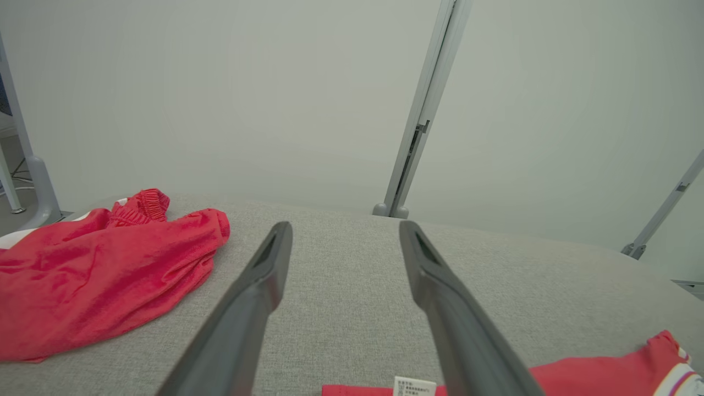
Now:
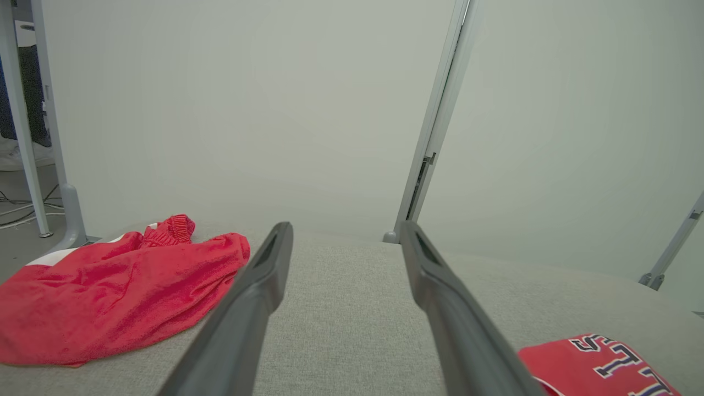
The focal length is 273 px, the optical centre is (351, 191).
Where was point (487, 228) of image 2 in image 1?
[477, 199]
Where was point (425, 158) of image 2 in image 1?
[418, 126]
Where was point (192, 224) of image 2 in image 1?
[166, 199]
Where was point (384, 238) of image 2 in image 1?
[374, 211]
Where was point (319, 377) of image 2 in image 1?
[306, 363]
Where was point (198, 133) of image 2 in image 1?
[173, 99]
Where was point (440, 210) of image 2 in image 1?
[431, 182]
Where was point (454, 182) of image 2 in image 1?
[446, 152]
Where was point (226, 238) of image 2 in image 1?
[203, 215]
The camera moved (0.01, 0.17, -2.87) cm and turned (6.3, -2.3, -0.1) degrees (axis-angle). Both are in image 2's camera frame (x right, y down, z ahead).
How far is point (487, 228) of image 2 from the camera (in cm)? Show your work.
In image 1: (477, 199)
Lens distortion: small
Without the rotation = (477, 199) rotated by (-6.3, 2.3, 0.1) degrees = (492, 230)
Shift in x = 492 - 487 = 5 px, too small to triangulate
Depth by eye ≈ 85.7 cm
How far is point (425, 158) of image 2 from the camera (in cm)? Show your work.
In image 1: (418, 126)
Lens distortion: small
Without the rotation = (418, 126) rotated by (-6.3, 2.3, 0.1) degrees = (428, 157)
Shift in x = 428 - 425 = 3 px, too small to triangulate
Depth by eye ≈ 78.2 cm
